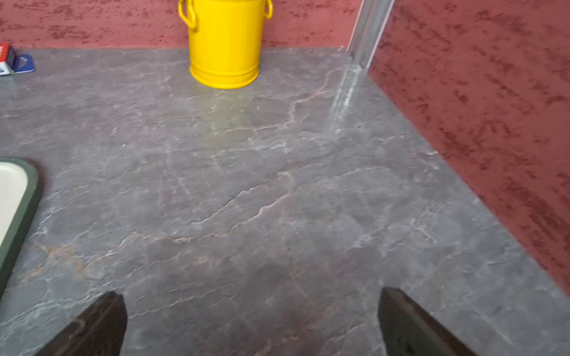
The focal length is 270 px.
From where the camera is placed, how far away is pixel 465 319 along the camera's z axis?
0.206 m

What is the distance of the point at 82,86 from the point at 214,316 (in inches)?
11.60

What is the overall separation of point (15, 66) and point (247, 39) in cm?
29.7

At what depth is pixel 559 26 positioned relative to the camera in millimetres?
255

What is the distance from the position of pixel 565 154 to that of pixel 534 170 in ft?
0.087

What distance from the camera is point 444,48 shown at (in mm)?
351

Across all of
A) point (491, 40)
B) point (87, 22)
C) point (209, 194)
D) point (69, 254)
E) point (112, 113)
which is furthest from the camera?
point (87, 22)

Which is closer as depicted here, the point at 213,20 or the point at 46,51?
the point at 213,20

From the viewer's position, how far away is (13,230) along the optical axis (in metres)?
0.169

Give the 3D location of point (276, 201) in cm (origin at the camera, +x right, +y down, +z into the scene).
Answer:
(-0.9, 1.8, 23.8)

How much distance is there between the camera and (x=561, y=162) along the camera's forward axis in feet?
0.891

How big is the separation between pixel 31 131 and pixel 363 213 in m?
0.323

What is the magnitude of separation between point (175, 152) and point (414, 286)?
22.1cm

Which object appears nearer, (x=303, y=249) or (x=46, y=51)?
(x=303, y=249)

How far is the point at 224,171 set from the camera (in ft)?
0.816

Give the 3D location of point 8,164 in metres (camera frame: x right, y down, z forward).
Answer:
(-0.232, -0.010, 0.198)

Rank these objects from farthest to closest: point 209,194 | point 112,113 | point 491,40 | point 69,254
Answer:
point 491,40, point 112,113, point 209,194, point 69,254

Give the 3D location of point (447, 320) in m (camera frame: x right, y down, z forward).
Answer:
(0.104, 0.086, 0.203)

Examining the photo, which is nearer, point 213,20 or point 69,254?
point 69,254

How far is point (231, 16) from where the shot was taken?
27.4cm

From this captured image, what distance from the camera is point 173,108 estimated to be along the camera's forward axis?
0.293 metres

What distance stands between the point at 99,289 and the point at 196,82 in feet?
0.810

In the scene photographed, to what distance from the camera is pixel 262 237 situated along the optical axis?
21.4 centimetres
